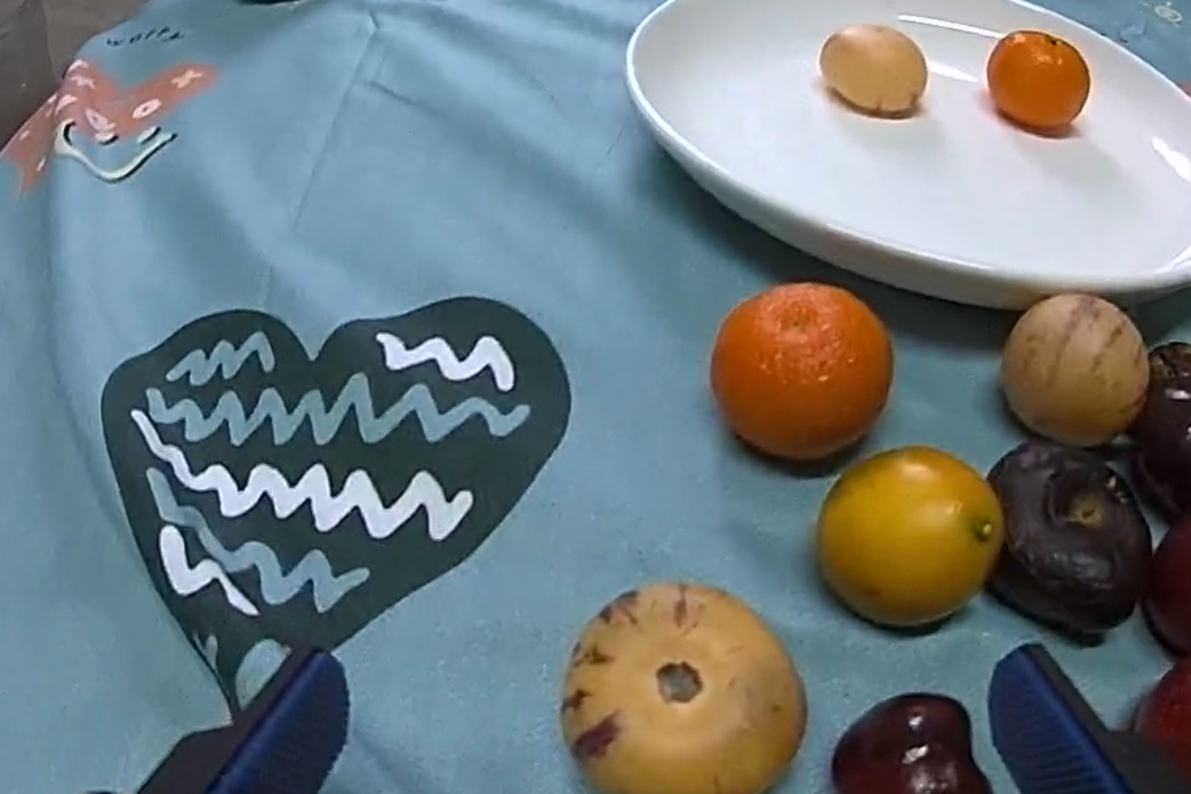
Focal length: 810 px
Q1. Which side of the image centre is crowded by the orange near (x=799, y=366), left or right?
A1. Right.

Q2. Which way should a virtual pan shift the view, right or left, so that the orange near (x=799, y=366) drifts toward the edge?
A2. Left.

